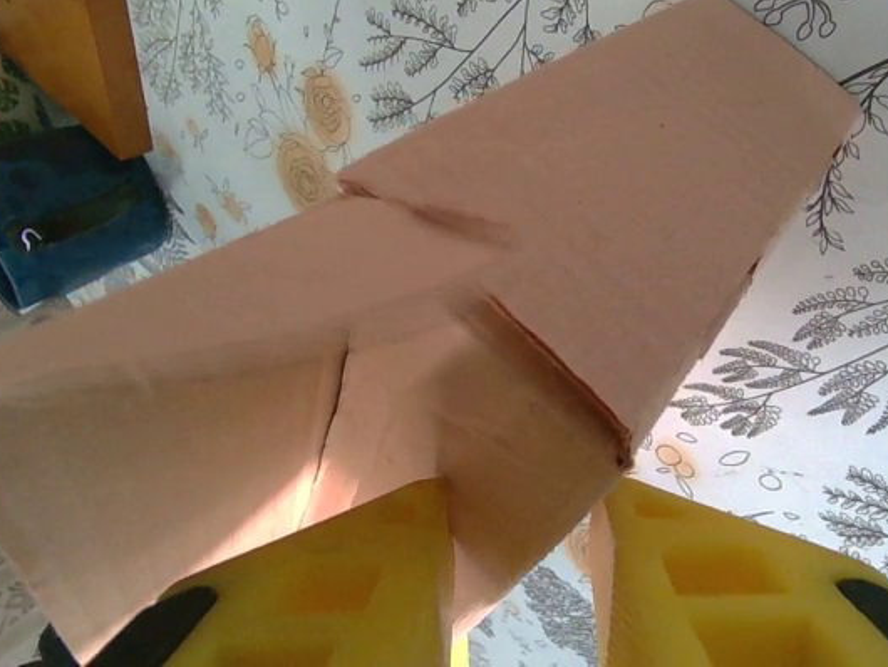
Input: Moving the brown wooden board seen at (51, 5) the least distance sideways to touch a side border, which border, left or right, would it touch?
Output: left
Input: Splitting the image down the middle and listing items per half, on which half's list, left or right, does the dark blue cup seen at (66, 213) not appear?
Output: right
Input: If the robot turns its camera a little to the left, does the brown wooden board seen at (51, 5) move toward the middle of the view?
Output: yes
